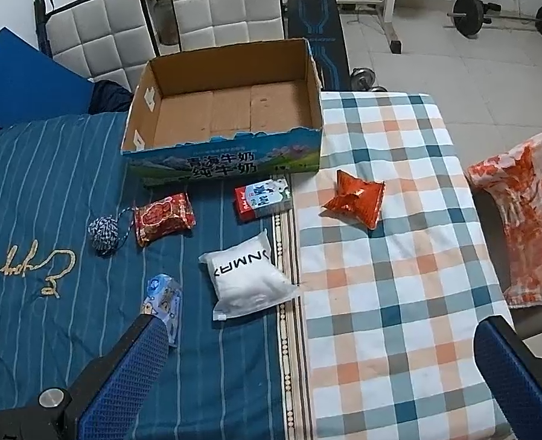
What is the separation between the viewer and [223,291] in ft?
1.66

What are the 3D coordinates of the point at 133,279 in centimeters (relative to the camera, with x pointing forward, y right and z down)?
(57.2, -22.5, 9.7)

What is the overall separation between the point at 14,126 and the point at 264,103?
646mm

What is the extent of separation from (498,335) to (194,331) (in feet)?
1.60

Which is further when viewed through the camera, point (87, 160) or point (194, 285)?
point (87, 160)

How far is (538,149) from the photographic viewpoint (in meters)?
0.61

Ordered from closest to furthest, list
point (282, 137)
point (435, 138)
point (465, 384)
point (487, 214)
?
point (465, 384) < point (282, 137) < point (435, 138) < point (487, 214)

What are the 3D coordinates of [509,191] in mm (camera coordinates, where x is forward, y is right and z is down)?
(707, 527, -63)

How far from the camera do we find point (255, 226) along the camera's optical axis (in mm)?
600

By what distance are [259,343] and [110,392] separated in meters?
0.44

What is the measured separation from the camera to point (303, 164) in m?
0.62

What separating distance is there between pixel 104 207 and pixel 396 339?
1.795ft

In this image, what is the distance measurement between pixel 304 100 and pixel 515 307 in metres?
0.61

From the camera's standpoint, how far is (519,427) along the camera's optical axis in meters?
0.07

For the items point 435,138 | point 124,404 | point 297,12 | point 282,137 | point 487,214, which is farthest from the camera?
point 297,12

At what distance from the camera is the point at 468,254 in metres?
0.53

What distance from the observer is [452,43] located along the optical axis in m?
1.93

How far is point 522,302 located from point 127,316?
730 mm

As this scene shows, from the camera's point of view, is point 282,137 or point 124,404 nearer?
point 124,404

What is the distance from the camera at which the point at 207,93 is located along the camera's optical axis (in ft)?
2.48

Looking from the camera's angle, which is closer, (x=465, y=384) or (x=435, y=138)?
(x=465, y=384)

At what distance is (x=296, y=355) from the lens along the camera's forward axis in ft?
1.62

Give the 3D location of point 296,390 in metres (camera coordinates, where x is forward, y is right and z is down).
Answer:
(0.468, 0.030, 0.231)
